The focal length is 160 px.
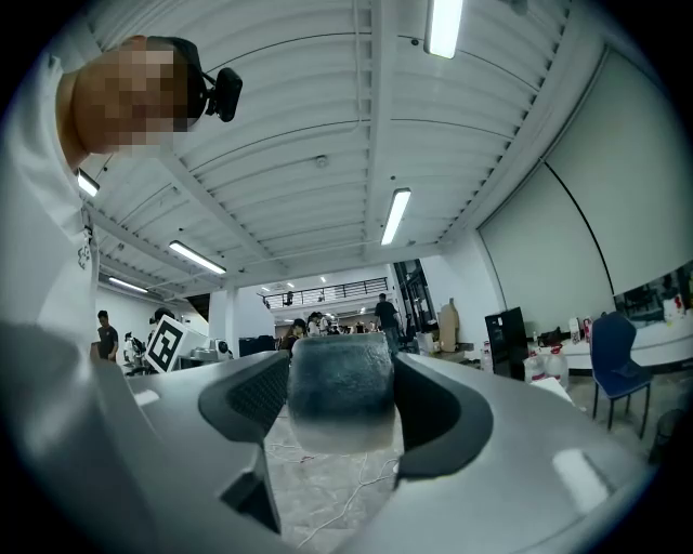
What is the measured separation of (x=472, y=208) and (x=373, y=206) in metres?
1.992

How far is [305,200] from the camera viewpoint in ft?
6.790

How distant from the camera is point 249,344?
162.43 inches

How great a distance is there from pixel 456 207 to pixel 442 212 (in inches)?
11.39

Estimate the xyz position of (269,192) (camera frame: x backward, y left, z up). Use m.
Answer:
(-1.803, 0.916, 1.005)

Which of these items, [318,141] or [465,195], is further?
[465,195]

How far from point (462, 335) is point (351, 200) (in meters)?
3.937

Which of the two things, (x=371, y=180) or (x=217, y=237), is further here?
(x=217, y=237)

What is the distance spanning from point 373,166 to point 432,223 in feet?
6.874

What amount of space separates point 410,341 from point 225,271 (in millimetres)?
5588

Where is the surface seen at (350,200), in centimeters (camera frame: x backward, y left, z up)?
(-219.8, -9.9, 102.6)

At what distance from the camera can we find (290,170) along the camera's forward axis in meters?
1.581

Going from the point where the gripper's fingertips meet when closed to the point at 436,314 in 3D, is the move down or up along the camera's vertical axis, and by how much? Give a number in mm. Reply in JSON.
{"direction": "down", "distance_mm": 1207}

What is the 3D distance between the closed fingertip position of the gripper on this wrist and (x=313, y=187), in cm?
212.8

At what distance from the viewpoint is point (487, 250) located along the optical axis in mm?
2567

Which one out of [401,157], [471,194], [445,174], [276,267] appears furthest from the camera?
[276,267]

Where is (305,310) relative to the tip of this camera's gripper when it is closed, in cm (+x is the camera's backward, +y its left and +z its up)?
(-614.1, 146.0, -139.5)

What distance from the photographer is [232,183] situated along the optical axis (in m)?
1.536

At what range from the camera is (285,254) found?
332.7cm

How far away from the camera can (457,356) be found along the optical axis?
9.836ft

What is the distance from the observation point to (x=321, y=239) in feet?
9.994

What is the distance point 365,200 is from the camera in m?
2.228

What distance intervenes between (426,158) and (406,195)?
1.853 ft

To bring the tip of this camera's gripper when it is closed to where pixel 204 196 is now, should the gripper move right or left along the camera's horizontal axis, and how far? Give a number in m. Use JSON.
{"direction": "left", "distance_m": 1.608}

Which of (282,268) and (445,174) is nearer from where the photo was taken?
(445,174)

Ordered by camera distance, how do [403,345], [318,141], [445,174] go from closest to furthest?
[318,141] → [445,174] → [403,345]

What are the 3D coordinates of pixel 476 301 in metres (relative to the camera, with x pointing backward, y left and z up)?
(-2.816, -2.770, -0.585)
